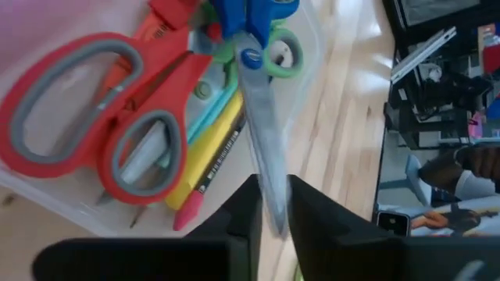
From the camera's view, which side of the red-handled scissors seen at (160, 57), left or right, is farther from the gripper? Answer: left
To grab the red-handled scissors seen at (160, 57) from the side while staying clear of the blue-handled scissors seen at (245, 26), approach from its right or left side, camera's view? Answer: left
